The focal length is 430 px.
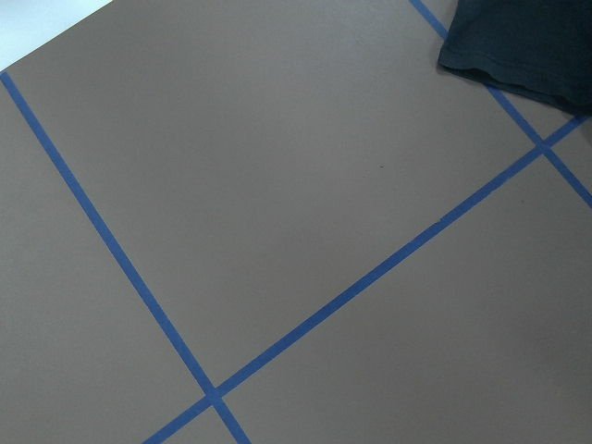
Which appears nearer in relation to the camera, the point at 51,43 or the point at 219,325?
the point at 219,325

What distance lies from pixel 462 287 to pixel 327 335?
5.33 inches

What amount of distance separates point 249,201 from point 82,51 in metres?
0.242

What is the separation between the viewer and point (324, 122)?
43.9 centimetres

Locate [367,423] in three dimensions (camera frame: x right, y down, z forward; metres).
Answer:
(0.064, 0.180, 0.389)

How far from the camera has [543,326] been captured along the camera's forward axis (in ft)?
1.319

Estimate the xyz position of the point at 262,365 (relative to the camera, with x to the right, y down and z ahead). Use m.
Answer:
(-0.032, 0.131, 0.398)

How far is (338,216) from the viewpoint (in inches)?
16.60

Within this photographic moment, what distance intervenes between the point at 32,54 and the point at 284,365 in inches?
16.36

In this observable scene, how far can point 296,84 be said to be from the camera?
446mm

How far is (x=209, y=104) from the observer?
0.443 m

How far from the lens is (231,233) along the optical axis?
420mm

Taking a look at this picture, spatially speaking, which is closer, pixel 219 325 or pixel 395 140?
pixel 219 325

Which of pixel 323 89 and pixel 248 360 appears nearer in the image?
pixel 248 360

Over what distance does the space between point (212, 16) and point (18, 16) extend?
0.864 feet

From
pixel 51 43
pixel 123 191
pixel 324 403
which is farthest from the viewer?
pixel 51 43

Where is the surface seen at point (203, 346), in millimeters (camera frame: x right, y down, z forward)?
(-87, 114, 401)

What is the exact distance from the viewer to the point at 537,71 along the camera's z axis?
443 millimetres

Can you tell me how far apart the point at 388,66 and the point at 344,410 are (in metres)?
0.343

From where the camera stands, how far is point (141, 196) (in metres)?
0.427

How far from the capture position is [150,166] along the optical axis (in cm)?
43.2

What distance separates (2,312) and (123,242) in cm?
13.0

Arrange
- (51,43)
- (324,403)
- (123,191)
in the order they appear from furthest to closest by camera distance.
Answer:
(51,43) → (123,191) → (324,403)
